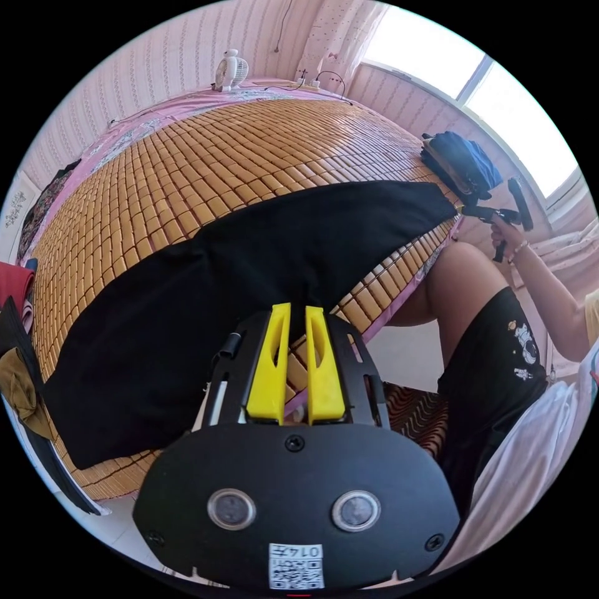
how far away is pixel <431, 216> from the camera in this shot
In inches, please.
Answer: ~12 in
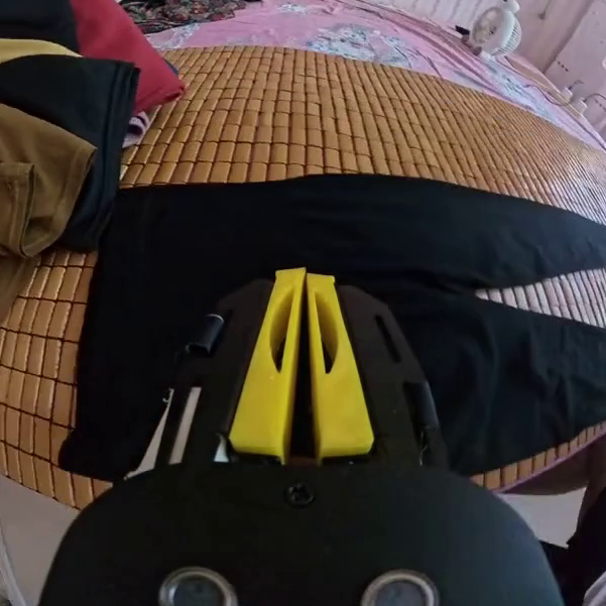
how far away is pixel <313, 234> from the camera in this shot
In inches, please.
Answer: ~11 in
